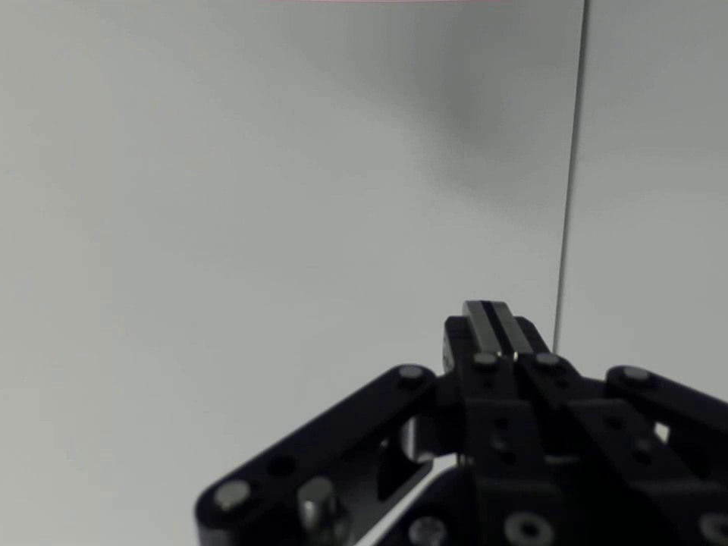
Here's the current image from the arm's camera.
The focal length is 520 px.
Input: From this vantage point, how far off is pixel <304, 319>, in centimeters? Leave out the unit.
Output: 26.5
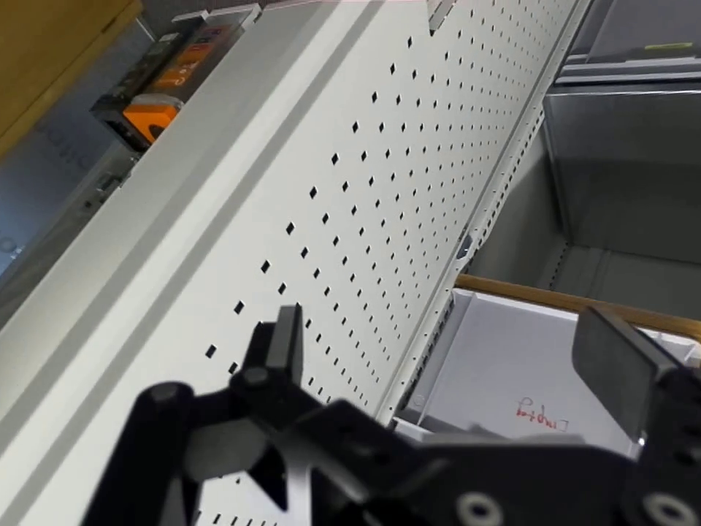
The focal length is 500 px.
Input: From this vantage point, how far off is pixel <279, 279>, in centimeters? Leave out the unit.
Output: 41.2
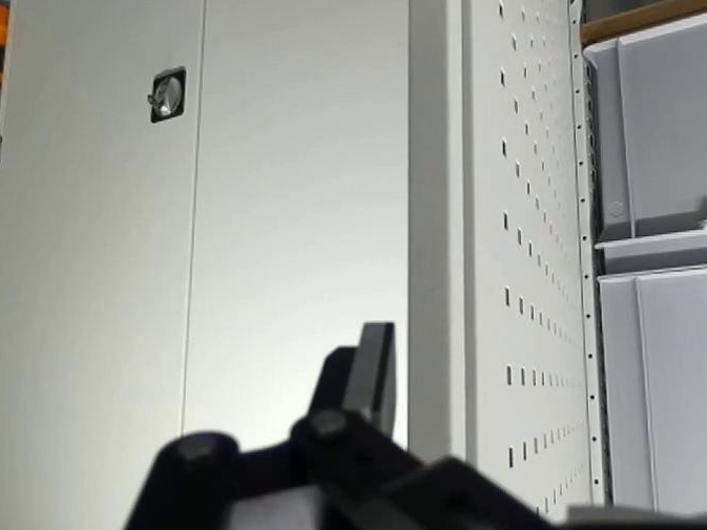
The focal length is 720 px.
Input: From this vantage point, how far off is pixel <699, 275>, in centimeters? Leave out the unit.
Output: 78.9
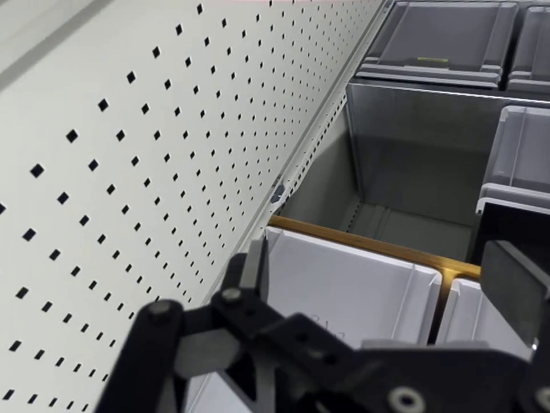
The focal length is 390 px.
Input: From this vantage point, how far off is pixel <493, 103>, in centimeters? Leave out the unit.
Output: 99.2
